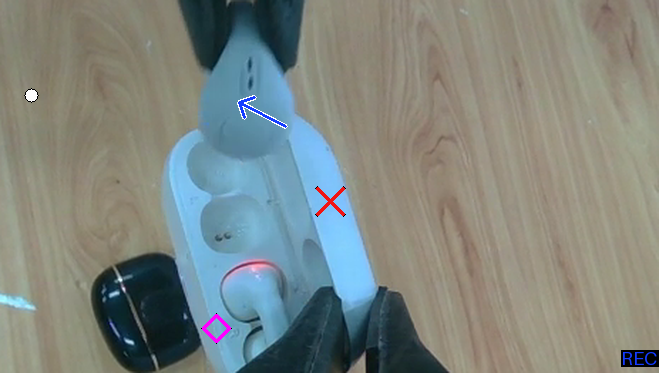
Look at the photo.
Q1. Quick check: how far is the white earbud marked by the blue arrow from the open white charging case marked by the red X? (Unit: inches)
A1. 1.7

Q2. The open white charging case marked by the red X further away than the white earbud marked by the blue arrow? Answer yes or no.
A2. yes

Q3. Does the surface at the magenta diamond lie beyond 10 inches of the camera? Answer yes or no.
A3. no

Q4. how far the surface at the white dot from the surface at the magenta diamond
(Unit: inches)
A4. 8.5

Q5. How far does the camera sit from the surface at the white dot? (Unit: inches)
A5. 12.1

